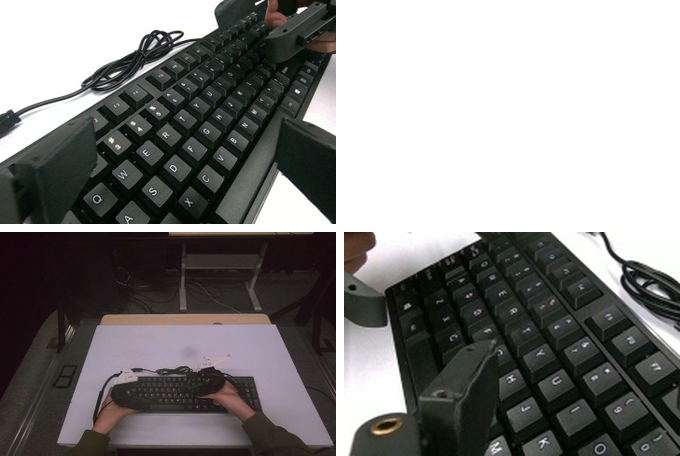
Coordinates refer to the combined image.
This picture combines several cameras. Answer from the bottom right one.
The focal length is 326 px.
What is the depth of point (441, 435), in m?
0.064
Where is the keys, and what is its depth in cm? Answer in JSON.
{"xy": [542, 356], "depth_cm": 16.3}
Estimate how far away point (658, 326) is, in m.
0.184
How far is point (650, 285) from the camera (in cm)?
20.3
